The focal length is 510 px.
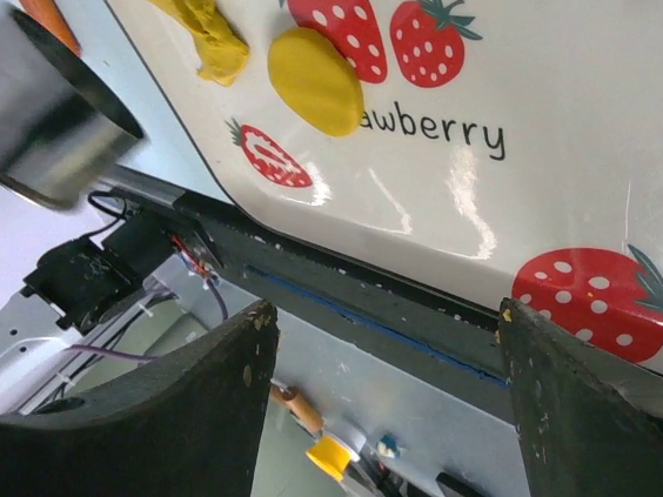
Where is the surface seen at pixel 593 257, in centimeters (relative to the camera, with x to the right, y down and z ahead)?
(10.9, 0.4, 20.0)

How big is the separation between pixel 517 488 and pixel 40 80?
1.658 feet

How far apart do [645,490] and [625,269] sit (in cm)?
15.4

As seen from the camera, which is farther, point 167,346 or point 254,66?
point 167,346

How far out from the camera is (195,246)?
1.896 feet

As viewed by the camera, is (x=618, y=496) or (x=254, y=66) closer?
(x=618, y=496)

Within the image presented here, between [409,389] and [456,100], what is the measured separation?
0.345m

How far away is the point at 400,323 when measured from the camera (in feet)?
1.257

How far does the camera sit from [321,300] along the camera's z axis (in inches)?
18.05

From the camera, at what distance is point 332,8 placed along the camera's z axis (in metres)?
0.203

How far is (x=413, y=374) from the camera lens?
434mm

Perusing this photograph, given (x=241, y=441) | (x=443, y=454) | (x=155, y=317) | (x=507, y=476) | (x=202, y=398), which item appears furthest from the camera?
(x=155, y=317)

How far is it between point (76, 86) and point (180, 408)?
135 mm

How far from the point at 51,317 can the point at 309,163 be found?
36.3 cm

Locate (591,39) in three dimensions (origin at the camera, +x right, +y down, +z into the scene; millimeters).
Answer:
(76, -61, 140)

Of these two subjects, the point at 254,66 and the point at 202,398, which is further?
the point at 254,66

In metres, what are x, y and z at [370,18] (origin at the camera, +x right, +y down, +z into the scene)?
(0.015, -0.088, 0.192)

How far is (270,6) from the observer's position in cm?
22.7

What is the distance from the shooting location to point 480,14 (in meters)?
0.160

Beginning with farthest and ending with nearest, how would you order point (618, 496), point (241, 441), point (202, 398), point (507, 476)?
point (507, 476)
point (241, 441)
point (202, 398)
point (618, 496)

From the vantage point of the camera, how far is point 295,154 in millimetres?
305

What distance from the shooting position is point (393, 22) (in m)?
0.186

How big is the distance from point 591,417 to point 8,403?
60.2cm
